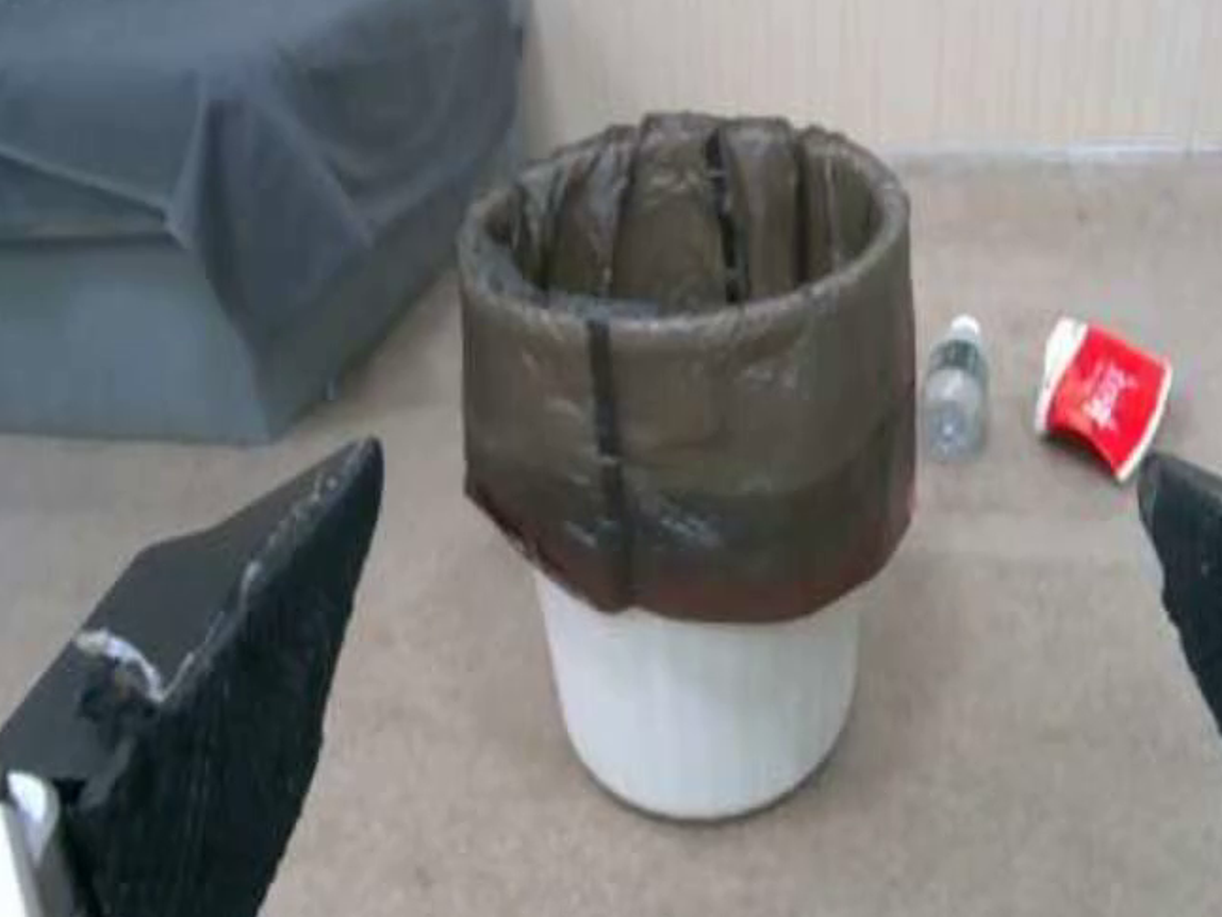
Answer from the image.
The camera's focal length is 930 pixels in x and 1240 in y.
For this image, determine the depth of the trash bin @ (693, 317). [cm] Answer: About 40.0 centimeters.
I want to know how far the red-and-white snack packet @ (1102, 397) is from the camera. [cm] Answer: About 78.5 centimeters.
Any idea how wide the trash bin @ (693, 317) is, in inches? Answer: About 9.3 inches.
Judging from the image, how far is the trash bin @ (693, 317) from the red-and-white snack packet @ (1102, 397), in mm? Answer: About 526 millimeters.
